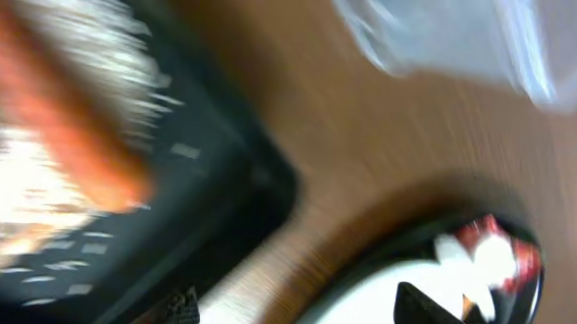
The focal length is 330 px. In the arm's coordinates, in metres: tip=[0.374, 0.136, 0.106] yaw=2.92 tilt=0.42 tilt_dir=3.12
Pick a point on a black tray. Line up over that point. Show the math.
Black tray: pixel (221, 204)
Where the gripper would land: (217, 174)
Gap right in the image ≈ 0.001 m
Gap up in the image ≈ -0.019 m
Image right, in the arm's axes = (cos(yaw), sin(yaw)) = (cos(2.92), sin(2.92)) = (-0.976, 0.220)
Image up, in the arm's axes = (-sin(yaw), cos(yaw)) = (-0.220, -0.976)
Move = gap right × image right + gap up × image up = 0.001 × (-0.976, 0.220) + (-0.019) × (-0.220, -0.976) = (0.003, 0.019) m
New position = tip + move = (0.374, 0.136) + (0.003, 0.019) = (0.377, 0.155) m
Length of the move = √(0.003² + 0.019²) = 0.019 m
Lined up to begin with (within 0.02 m)? 0.019 < 0.02, so yes
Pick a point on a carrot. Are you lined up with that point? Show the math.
Carrot: pixel (27, 77)
Where the gripper would land: (217, 174)
Gap right in the image ≈ -0.071 m
Gap up in the image ≈ 0.058 m
Image right, in the arm's axes = (cos(yaw), sin(yaw)) = (cos(2.92), sin(2.92)) = (-0.976, 0.220)
Image up, in the arm's axes = (-sin(yaw), cos(yaw)) = (-0.220, -0.976)
Move = gap right × image right + gap up × image up = -0.071 × (-0.976, 0.220) + 0.058 × (-0.220, -0.976) = (0.057, -0.072) m
New position = tip + move = (0.374, 0.136) + (0.057, -0.072) = (0.431, 0.064) m
Length of the move = √(0.057² + (-0.072)²) = 0.092 m
Lined up (within 0.02 m)? 0.092 ≥ 0.02, so no
